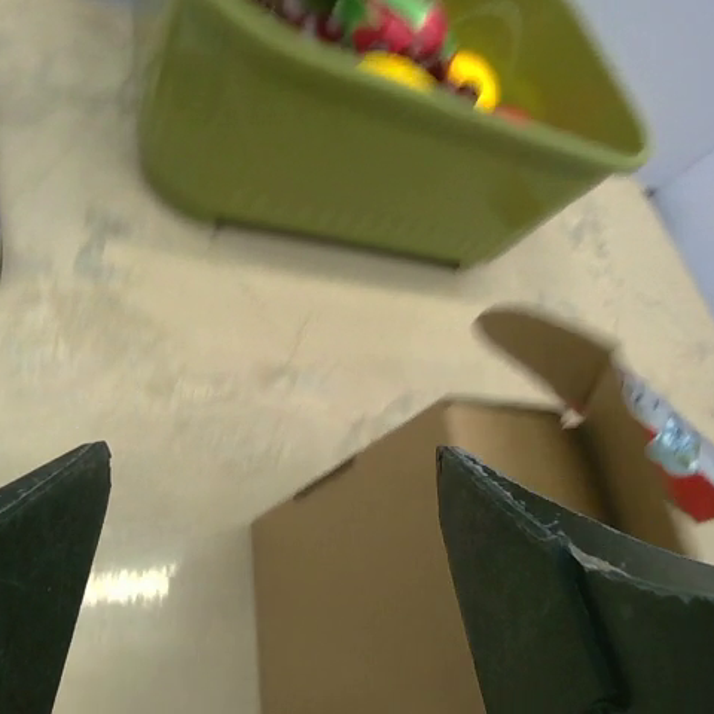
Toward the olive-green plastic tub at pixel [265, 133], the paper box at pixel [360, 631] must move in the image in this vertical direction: up.
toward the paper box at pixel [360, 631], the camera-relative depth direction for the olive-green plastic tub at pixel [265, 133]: closer
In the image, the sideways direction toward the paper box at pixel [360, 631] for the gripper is right.
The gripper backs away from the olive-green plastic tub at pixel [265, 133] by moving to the right.
